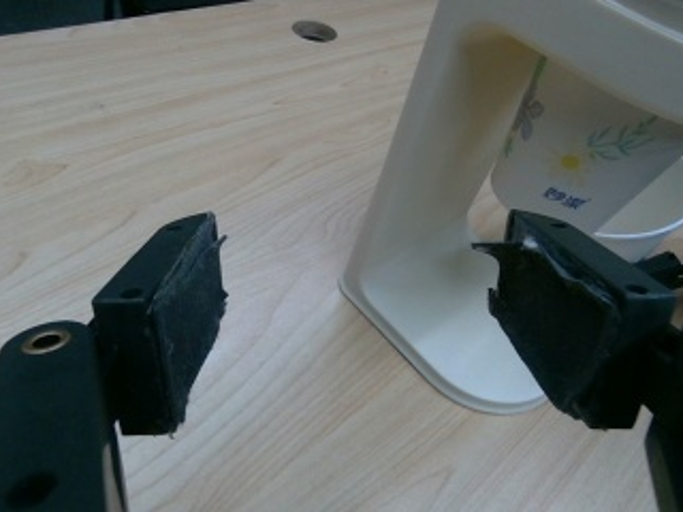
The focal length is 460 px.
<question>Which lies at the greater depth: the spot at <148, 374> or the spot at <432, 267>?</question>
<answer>the spot at <432, 267></answer>
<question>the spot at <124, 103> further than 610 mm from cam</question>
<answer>no</answer>
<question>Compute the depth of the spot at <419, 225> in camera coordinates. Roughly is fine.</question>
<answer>around 266 mm</answer>
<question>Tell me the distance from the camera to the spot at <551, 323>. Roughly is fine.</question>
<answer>around 91 mm</answer>
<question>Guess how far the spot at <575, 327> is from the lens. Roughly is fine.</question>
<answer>around 84 mm</answer>
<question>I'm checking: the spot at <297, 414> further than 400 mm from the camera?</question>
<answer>no</answer>
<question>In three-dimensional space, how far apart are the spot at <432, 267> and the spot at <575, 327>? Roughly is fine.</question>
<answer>around 209 mm</answer>
